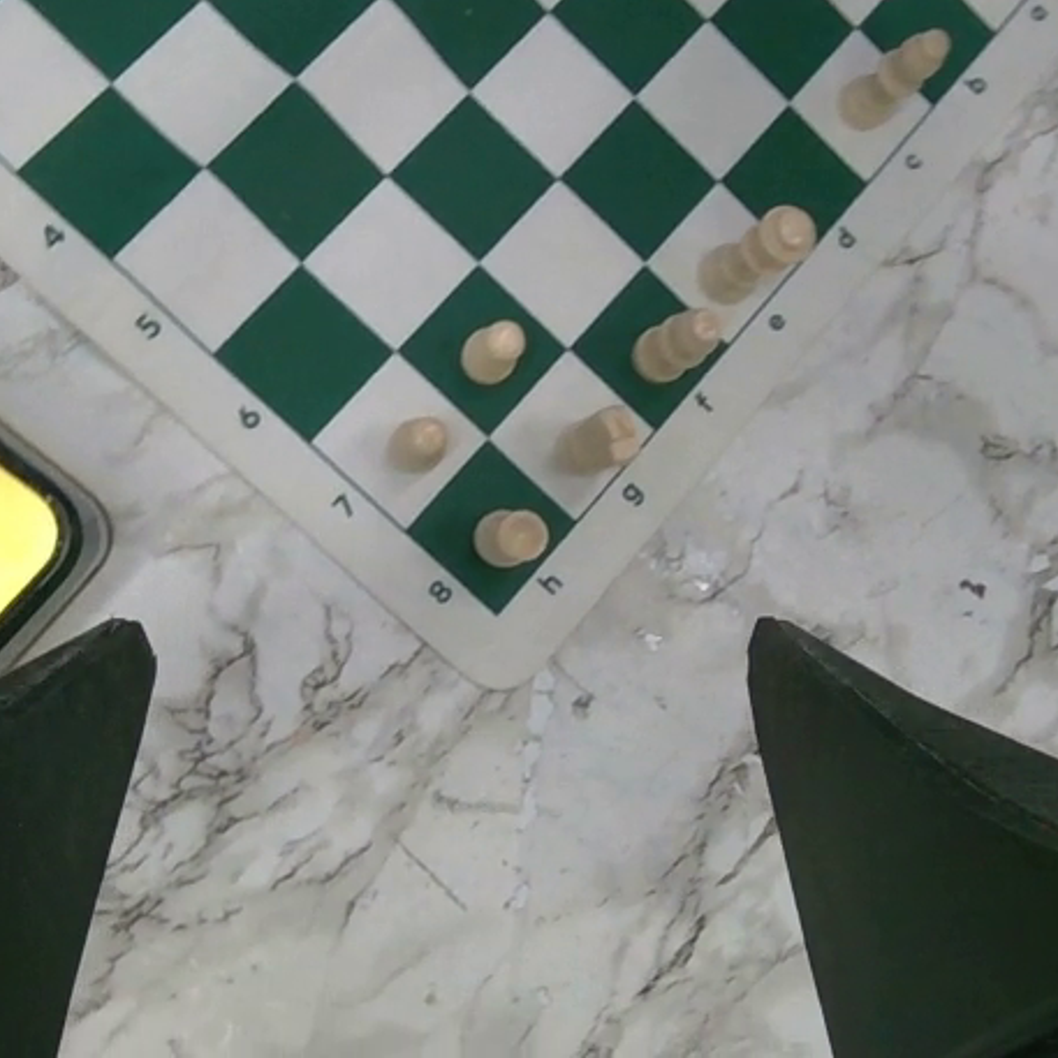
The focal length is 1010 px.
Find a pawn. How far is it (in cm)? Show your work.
Position in the image: (878, 91)
Endpoints: (846, 122), (943, 32)
Apparent size = sqrt((943 - 846)^2 + (122 - 32)^2) = 132 px
Physical size: about 4.1 cm
Distance = focal length * physical size / apparent size = 1010 * 4.1 / 132 = 31.4 cm
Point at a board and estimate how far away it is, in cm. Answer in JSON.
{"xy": [304, 156], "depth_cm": 29.1}
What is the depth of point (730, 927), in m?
0.307
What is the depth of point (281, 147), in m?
0.290
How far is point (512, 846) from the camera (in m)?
0.295
